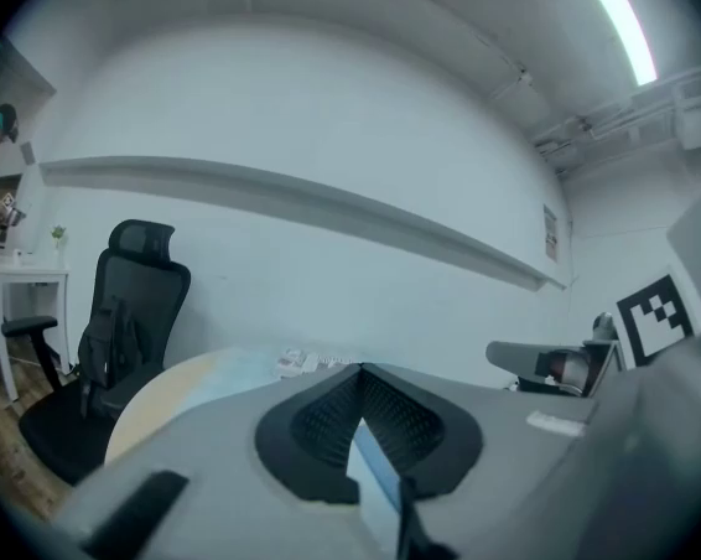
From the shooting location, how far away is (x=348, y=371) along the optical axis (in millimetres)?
100

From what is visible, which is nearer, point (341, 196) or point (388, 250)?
point (341, 196)

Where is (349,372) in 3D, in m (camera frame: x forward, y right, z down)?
(0.099, 0.000, 0.052)

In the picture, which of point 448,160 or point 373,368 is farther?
point 448,160

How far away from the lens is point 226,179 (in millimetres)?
823

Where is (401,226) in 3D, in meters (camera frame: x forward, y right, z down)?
(1.074, 0.308, -0.324)

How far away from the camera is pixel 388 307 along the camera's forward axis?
1042 millimetres

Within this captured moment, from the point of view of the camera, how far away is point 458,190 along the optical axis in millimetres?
1001

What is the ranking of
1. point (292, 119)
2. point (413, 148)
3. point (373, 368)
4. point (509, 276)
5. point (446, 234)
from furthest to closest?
point (509, 276)
point (446, 234)
point (413, 148)
point (292, 119)
point (373, 368)

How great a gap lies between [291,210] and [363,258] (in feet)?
1.515

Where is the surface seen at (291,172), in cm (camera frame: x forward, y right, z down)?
(75.9, -26.8, -48.8)

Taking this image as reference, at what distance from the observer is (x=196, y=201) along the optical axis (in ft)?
2.581

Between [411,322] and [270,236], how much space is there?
3.049 ft

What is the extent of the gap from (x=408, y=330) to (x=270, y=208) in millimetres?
1028

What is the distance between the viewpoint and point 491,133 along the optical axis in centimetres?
113.2

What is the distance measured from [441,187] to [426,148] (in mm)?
270

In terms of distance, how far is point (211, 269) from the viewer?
81.3cm

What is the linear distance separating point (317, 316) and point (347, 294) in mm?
194

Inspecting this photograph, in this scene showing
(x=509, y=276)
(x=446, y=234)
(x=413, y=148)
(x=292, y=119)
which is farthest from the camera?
(x=509, y=276)

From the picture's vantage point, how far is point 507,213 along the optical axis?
113.6 centimetres

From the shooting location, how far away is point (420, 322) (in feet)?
3.593

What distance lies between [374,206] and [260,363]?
876 mm

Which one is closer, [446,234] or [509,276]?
[446,234]
